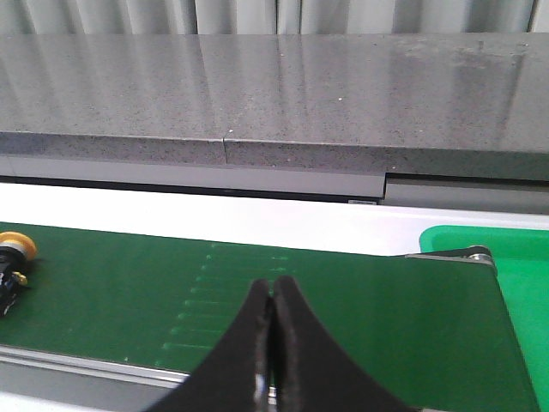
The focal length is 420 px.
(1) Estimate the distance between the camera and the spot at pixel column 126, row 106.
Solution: It's 70.6 cm away.
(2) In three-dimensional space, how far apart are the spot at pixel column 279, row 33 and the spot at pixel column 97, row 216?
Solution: Looks like 74.4 cm.
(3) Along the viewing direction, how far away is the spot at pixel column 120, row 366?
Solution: Roughly 32.0 cm.
